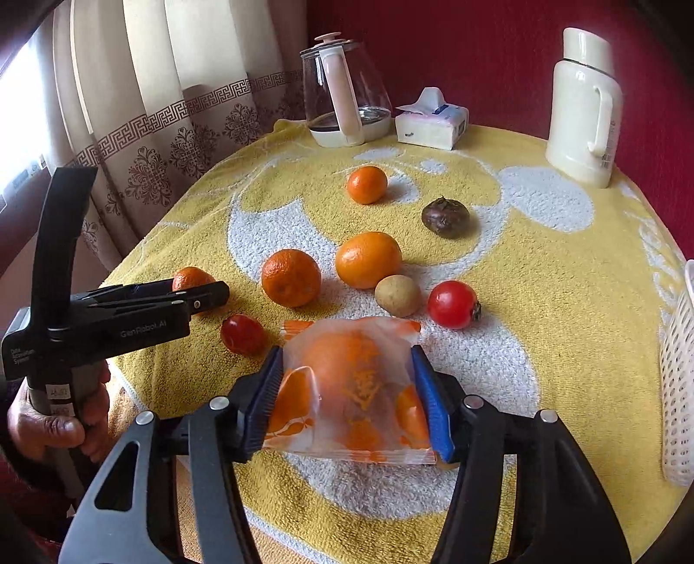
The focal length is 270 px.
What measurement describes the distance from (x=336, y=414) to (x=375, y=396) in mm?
17

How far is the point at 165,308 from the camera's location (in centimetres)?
11.8

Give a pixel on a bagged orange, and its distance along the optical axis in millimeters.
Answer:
[347,382], 98 millimeters

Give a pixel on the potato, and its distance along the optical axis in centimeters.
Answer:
(397, 295), 15.4 centimeters

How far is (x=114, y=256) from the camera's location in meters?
0.394

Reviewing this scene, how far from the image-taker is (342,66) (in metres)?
0.265

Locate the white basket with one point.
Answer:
(677,382)

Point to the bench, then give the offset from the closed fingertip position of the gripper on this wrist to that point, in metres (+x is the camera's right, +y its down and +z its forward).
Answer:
[542, 303], offset (0.138, -0.023, 0.019)

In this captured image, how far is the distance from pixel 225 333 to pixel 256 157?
1.305 feet

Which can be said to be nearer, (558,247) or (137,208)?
(558,247)

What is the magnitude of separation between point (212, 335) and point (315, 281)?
8.7 centimetres

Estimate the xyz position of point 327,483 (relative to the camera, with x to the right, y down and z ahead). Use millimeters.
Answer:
(-8, 95, 102)

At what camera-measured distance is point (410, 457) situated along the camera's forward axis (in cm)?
8.4

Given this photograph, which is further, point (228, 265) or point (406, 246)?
point (228, 265)

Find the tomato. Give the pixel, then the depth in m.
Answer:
(453,303), 0.139 m

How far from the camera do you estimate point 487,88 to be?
57.9cm

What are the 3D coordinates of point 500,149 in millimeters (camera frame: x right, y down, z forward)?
(245, -211, 325)

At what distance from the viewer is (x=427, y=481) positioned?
95mm

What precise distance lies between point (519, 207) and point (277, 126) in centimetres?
47.4

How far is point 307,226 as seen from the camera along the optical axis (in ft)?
0.832

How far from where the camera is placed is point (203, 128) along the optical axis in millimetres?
604
